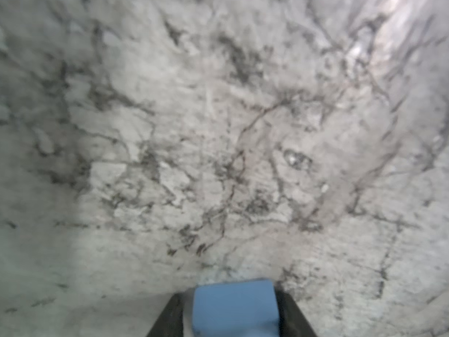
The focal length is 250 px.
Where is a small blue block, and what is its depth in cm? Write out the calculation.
Position in the image: (235, 310)
Opposite edges: (193, 332), (279, 330)
Size in pixels = √((279 − 193)² + (332 − 330)²) = 86 px
Actual size ≈ 2.7 cm
Depth = focal length × actual size ÷ size in pixels = 250 × 2.7 ÷ 86 = 7.8 cm
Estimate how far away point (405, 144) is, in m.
0.067
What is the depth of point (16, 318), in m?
0.091
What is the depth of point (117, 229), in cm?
7.5
